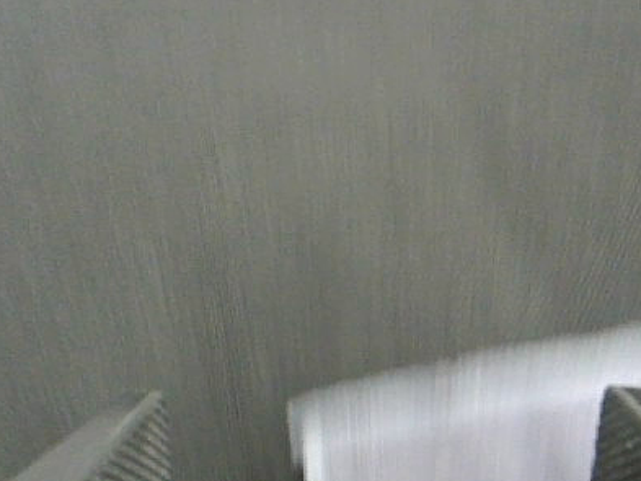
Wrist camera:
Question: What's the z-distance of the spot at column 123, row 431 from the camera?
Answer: 10.3 centimeters

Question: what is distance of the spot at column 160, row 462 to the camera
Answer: 11.7 centimeters

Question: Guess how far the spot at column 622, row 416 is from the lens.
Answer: 10.6 centimeters

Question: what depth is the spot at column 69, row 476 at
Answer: 9.2 centimeters

